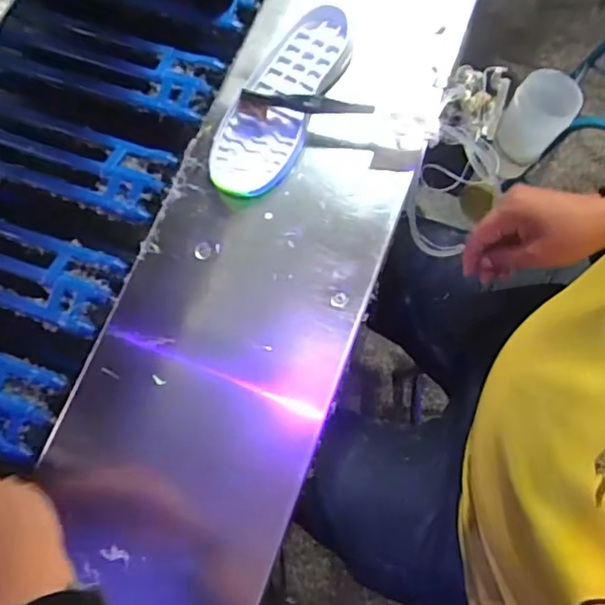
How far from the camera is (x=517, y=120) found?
0.656 metres

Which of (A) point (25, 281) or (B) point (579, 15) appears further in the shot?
(B) point (579, 15)

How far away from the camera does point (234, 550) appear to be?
0.663m

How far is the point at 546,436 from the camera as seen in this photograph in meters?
0.328

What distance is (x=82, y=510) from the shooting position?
23.99 inches

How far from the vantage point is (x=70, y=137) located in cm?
67.7

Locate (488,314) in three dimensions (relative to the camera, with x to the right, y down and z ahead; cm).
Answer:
(21.2, 1.4, 63.2)

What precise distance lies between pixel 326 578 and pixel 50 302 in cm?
82.1

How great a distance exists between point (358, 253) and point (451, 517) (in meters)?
0.281

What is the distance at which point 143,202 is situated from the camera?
63.5 cm

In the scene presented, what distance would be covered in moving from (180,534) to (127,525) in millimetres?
65

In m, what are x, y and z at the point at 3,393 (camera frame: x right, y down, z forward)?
(-0.311, 0.095, 0.579)

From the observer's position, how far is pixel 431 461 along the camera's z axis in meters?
0.591

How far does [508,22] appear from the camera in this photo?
1.347m

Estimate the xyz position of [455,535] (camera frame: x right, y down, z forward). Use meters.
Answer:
(0.152, 0.231, 0.550)

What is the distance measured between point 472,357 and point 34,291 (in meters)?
0.497

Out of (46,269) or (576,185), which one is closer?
(46,269)

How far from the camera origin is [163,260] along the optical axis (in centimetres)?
58.3

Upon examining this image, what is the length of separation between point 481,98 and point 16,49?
0.567 metres

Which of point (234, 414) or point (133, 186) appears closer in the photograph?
point (133, 186)

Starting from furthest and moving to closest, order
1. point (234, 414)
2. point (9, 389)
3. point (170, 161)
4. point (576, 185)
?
point (576, 185) > point (234, 414) > point (170, 161) > point (9, 389)

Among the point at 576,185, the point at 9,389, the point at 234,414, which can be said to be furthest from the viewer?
the point at 576,185

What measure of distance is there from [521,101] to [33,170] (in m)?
0.574
